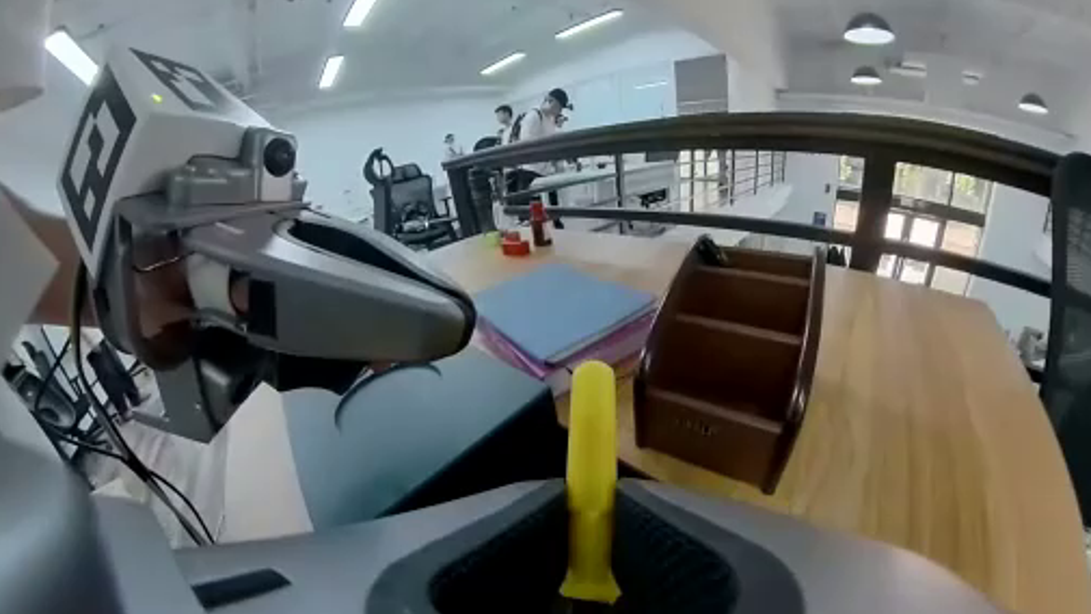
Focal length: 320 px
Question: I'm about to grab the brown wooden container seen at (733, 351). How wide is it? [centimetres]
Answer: 10.2cm wide.

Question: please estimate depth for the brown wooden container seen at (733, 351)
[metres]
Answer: Around 0.209m.

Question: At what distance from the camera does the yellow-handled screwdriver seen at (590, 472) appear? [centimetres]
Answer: 10.9cm, roughly.

